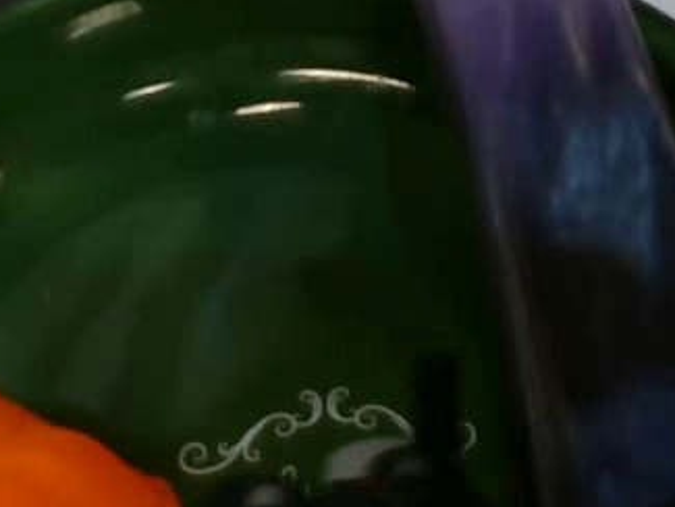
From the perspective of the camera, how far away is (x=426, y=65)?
8.92 inches

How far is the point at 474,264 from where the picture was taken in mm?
231

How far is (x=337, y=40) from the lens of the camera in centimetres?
22.7

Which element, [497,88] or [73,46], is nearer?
[497,88]

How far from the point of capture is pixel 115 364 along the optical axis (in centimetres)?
23.6

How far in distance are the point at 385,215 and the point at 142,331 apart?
0.050 metres

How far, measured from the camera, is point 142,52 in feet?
0.745

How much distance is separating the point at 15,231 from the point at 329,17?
0.234 ft

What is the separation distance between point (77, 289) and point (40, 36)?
0.048 meters

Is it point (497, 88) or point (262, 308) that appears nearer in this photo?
point (497, 88)

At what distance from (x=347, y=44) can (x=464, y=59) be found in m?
0.052

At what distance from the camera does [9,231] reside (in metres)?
0.238

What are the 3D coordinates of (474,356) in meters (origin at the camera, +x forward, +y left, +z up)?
(0.229, -0.025, -0.019)

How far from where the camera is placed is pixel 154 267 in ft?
0.779

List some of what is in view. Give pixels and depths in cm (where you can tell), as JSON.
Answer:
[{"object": "long purple eggplant", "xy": [586, 215]}, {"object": "dark green plate", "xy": [150, 171], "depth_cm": 23.8}]

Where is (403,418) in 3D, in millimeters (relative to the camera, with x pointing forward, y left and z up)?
(229, -12, -30)

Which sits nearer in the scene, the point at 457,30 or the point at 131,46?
the point at 457,30

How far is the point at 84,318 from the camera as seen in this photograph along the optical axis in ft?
0.779
